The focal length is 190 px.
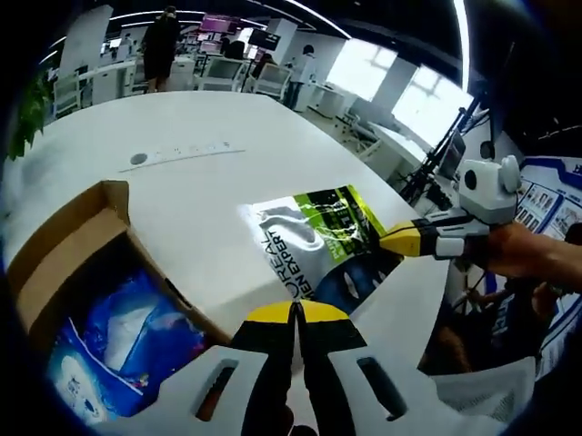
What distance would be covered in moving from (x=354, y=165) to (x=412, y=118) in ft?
14.778

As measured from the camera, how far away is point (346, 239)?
180 mm

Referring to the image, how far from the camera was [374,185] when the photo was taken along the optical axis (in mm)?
573

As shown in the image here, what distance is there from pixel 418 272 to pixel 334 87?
18.021 ft

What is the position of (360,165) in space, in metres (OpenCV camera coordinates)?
(0.222, -0.181, 0.644)

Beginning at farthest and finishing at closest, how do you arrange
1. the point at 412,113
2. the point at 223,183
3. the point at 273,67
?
1. the point at 412,113
2. the point at 273,67
3. the point at 223,183

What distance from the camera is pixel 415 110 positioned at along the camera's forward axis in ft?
11.478

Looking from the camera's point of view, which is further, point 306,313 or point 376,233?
point 376,233

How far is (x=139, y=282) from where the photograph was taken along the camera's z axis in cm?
11.9

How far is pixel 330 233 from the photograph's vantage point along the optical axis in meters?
0.174

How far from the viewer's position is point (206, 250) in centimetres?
23.0

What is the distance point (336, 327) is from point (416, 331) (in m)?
0.306

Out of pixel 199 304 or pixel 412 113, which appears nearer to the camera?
pixel 199 304

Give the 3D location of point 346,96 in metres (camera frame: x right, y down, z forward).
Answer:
(1.286, -3.171, 4.263)

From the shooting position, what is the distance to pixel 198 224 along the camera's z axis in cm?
24.9

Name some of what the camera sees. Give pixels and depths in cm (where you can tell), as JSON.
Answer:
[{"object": "blue packet", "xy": [123, 341]}, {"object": "soft pouch", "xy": [318, 241], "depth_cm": 16.2}, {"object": "white desk", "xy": [200, 195], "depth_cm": 28.6}, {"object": "shoe box", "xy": [86, 245]}]

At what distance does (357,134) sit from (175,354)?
4129mm

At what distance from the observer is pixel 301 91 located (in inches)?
132.71
